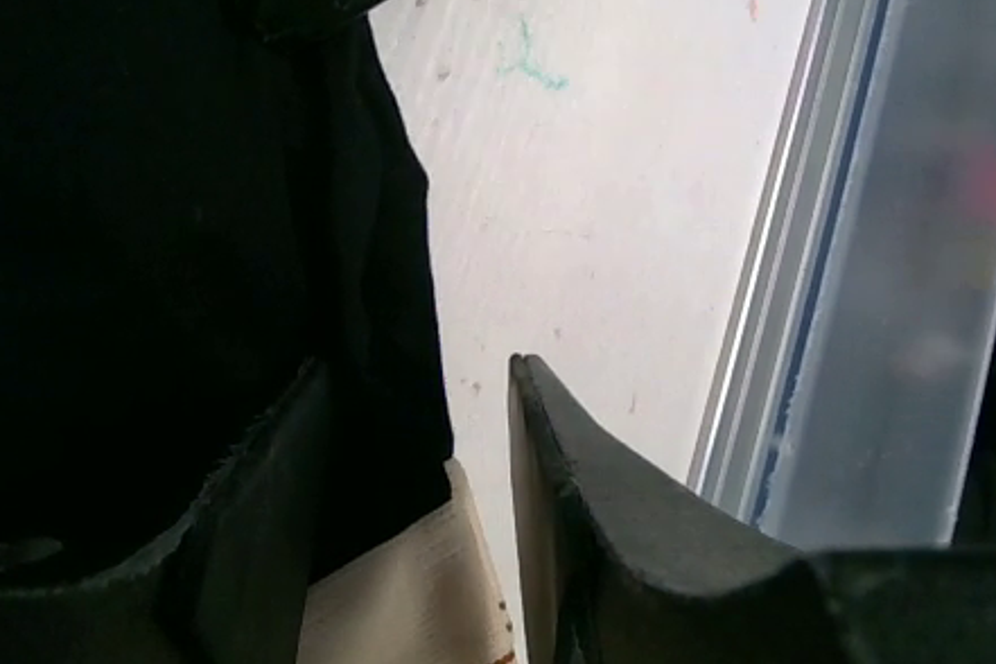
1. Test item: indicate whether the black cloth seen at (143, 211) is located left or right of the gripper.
Left.
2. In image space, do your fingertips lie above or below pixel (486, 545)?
Above.
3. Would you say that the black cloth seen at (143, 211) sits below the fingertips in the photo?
No.
